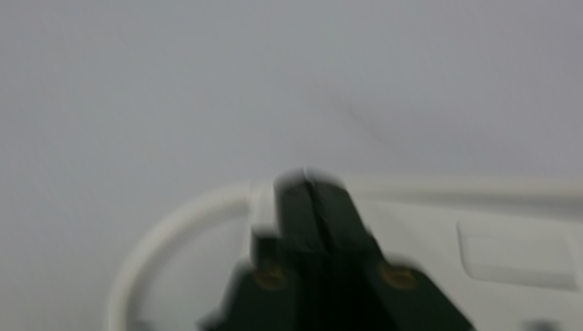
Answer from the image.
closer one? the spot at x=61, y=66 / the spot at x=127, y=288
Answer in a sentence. Between the spot at x=61, y=66 and the spot at x=127, y=288, the one that comes first in depth is the spot at x=127, y=288.
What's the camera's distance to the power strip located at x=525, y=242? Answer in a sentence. Seen from the camera, the power strip located at x=525, y=242 lies at a depth of 11.5 cm.
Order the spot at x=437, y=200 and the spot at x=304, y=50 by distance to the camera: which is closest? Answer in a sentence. In the comparison between the spot at x=437, y=200 and the spot at x=304, y=50, the closer to the camera is the spot at x=437, y=200.
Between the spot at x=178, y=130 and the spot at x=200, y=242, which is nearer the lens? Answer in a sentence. When the spot at x=200, y=242 and the spot at x=178, y=130 are compared by distance to the camera, the closer is the spot at x=200, y=242.
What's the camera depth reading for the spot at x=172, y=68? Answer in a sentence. Along the camera's viewing axis, the spot at x=172, y=68 is 19.7 cm out.
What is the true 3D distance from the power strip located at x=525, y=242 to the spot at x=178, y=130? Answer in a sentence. In the real scene, the power strip located at x=525, y=242 and the spot at x=178, y=130 are separated by 13.4 cm, point to point.
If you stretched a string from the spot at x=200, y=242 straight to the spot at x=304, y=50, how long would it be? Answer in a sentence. The straight-line distance between the spot at x=200, y=242 and the spot at x=304, y=50 is 11.6 cm.
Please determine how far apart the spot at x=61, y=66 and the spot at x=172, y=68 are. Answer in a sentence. Between the spot at x=61, y=66 and the spot at x=172, y=68, the distance is 5.7 cm.
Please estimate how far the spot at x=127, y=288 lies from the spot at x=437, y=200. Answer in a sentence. The distance from the spot at x=127, y=288 to the spot at x=437, y=200 is 10.8 cm.
